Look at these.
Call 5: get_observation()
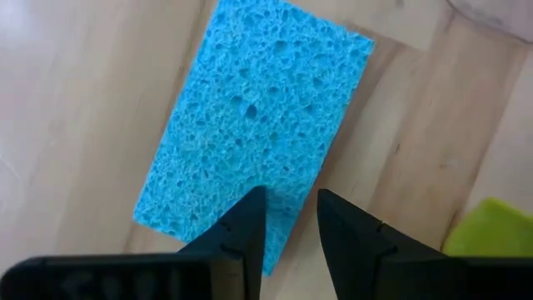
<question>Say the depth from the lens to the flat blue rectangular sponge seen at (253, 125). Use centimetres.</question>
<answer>In this image, the depth of the flat blue rectangular sponge seen at (253, 125) is roughly 10.7 centimetres.</answer>
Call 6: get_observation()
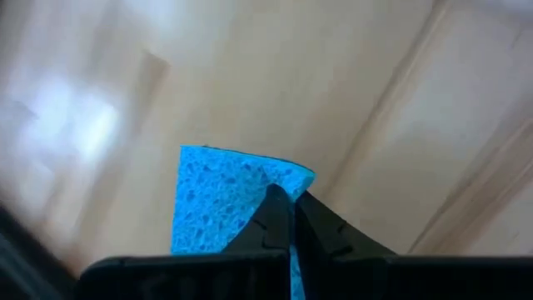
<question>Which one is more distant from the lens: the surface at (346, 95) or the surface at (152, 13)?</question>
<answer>Given the surface at (346, 95) and the surface at (152, 13), the farther one from the lens is the surface at (152, 13).</answer>
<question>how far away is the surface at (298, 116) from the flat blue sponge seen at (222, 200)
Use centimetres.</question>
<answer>The estimated distance from the surface at (298, 116) to the flat blue sponge seen at (222, 200) is 7.5 centimetres.</answer>
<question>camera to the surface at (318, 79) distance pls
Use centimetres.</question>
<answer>The surface at (318, 79) is at a depth of 16.3 centimetres.</answer>
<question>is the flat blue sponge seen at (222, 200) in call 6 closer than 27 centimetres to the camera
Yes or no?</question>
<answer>yes</answer>
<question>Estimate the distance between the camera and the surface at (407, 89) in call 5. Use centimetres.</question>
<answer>As far as I can tell, the surface at (407, 89) in call 5 is 12.4 centimetres from the camera.</answer>
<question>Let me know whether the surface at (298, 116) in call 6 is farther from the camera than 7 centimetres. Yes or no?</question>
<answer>yes</answer>
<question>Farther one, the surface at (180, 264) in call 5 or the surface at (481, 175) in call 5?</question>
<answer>Of the surface at (180, 264) in call 5 and the surface at (481, 175) in call 5, the one farther from the camera is the surface at (481, 175) in call 5.</answer>
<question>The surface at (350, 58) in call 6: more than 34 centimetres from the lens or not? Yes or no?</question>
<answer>no</answer>
